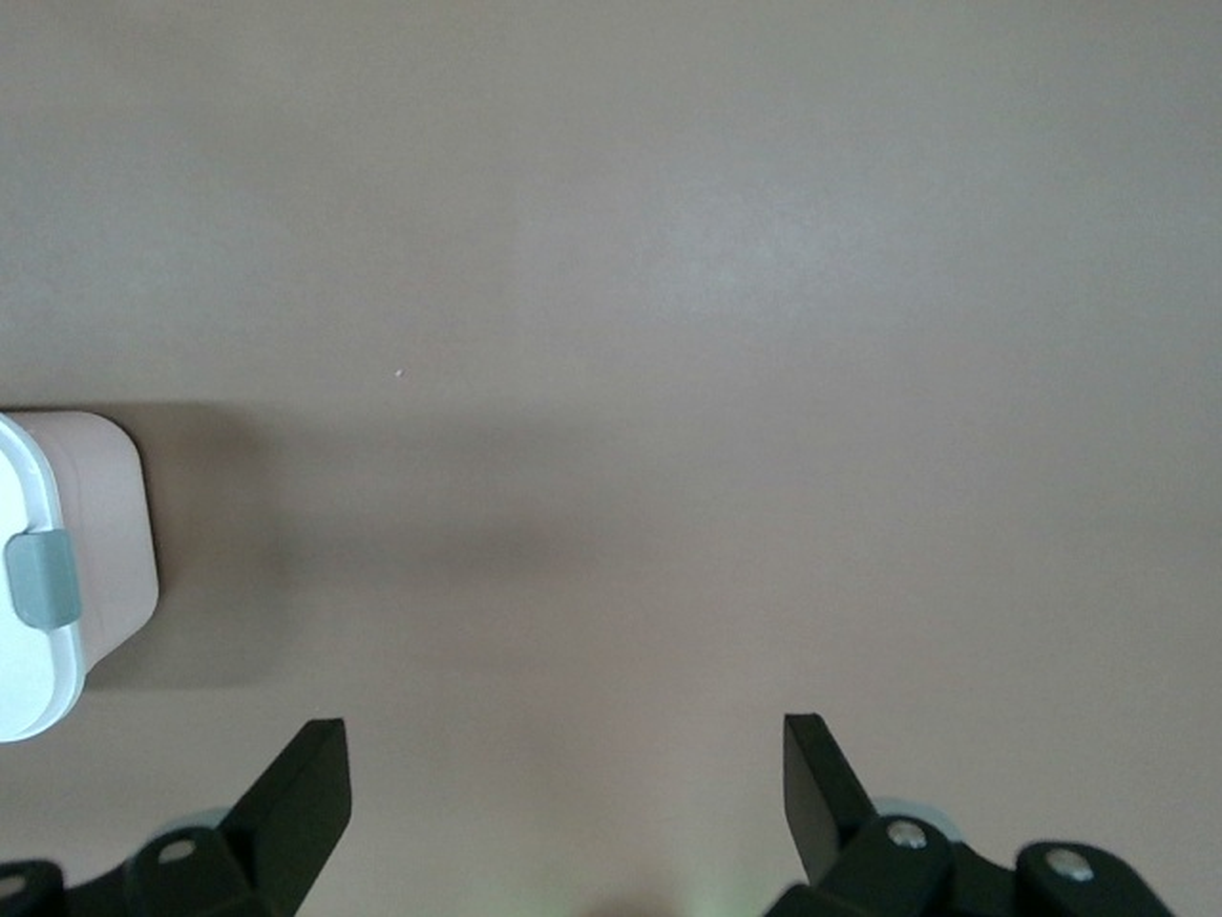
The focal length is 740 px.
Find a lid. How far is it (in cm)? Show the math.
Location: (41, 593)
Edges: (42, 453), (42, 730)
Size in the image = 730 - 453 = 277 px
Physical size ≈ 19.2 cm
Depth = focal length · physical size / size in the image = 740 · 19.2 / 277 = 51.3 cm
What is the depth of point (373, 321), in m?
0.597
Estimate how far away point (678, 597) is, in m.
0.637
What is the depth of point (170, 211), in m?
0.582
